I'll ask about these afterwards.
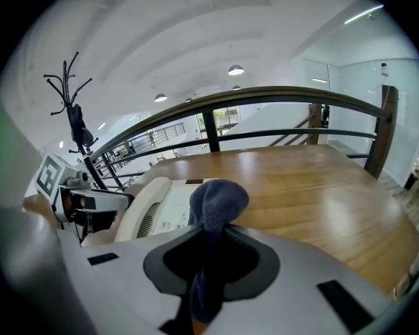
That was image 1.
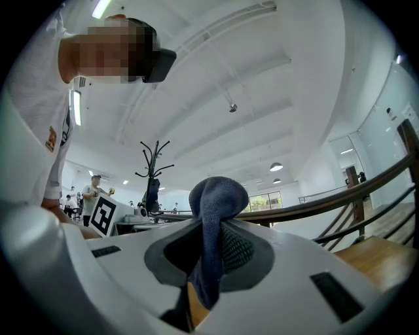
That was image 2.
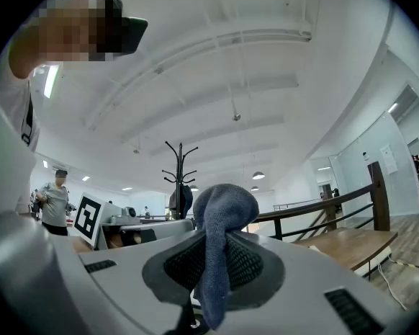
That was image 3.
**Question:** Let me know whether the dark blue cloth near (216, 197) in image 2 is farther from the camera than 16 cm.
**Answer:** No.

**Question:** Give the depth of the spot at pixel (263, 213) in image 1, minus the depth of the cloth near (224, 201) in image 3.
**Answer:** 9.0 cm.

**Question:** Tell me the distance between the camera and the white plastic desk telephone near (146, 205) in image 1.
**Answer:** About 15.9 cm.

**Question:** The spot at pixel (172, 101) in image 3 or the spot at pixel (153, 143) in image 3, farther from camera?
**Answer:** The spot at pixel (153, 143) in image 3.

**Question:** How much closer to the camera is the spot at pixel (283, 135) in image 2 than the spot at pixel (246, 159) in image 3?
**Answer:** 200.5 cm.

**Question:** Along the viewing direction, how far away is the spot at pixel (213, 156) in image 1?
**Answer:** About 53.6 cm.

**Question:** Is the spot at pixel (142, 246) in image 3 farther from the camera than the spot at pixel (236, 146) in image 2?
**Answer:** No.

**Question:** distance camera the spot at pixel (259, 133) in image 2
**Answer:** About 404.7 cm.

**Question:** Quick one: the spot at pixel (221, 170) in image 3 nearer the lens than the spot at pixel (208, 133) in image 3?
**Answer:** No.

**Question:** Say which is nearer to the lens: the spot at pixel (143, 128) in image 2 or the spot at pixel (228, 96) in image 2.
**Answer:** The spot at pixel (228, 96) in image 2.

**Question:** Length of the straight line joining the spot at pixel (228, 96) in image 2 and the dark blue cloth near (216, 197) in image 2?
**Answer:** About 360.3 cm.

